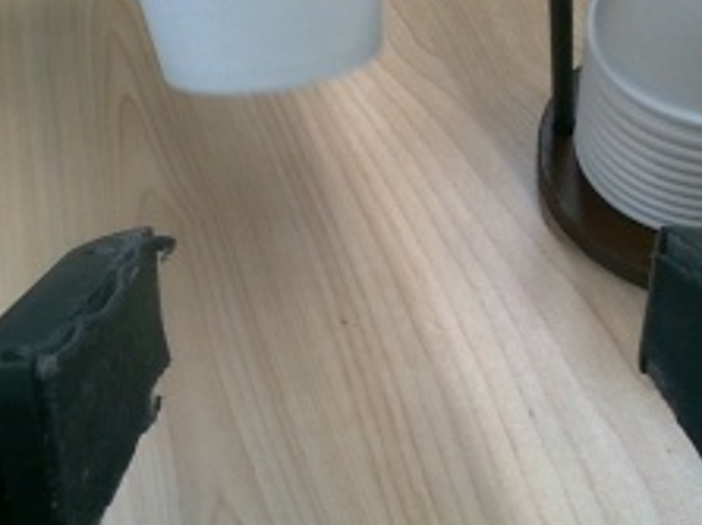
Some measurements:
At what distance from the camera does the point at column 373, row 466 appear? Measure in centimeters. Format: JSON
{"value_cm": 19.9}
the depth at the point at column 467, row 312? Measure in centimeters. Format: JSON
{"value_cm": 21.8}
is the point at column 212, row 202 closer than 37 cm to the camera
Format: JSON
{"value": true}
In this image, is the point at column 300, row 165 over 10 cm away from the camera? Format: JSON
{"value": true}
What's the camera's distance to the point at column 524, row 240? Measure in centimeters. Format: JSON
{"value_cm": 22.7}
does the point at column 410, row 356 exceed 36 cm in distance from the camera
Format: JSON
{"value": false}
Where along the depth axis is the point at column 174, row 388, counting from the camera? Measure in centimeters. Format: JSON
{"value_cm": 22.5}
